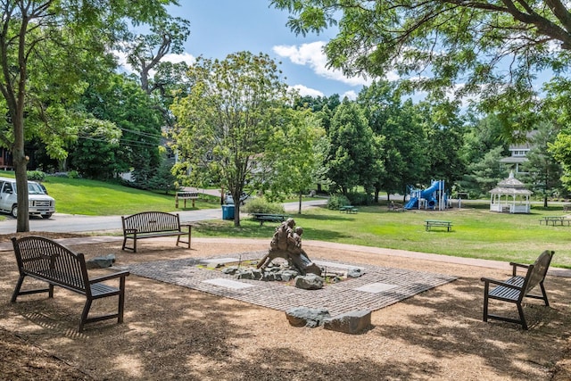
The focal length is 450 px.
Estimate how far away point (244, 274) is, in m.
9.172
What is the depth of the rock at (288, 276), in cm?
919.5
